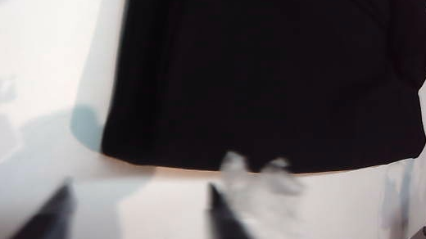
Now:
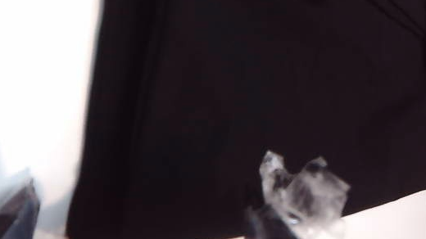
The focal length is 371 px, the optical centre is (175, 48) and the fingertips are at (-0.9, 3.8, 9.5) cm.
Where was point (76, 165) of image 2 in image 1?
[108, 96]
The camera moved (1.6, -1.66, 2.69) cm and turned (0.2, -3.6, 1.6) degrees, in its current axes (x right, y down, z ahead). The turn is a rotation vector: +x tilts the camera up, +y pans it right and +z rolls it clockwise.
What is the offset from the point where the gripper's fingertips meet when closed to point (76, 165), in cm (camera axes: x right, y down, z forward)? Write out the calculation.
In image 1: (108, 96)
Lens distortion: small
With the camera's turn undone = (108, 96) rotated by (-0.2, 3.6, -1.6) degrees = (133, 98)
Shift in y = 98 - 165 = -67 px
Pixels from centre = 98 - 48 = 50 px
Depth = (focal length * move down - pixels from centre * move ahead) / shift = (371 * (-1.66) - 50 * 2.69) / (-67) = (-615.86 - 134.5) / (-67) = -750.36 / (-67) = 11.2 cm
Right of the camera = (x - centre x) * depth / focal length = (76 - 175) * 11.2 / 371 = -3.0 cm
Down from the camera = (y - centre y) * depth / focal length = (165 - 48) * 11.2 / 371 = 3.5 cm
From the fingertips = (right, down, depth) - fingertips = (-3.0, 3.5, 11.2) - (-0.9, 3.8, 9.5) = (-2.1, -0.3, 1.7) cm
Would closing now pinch that exact spot? no
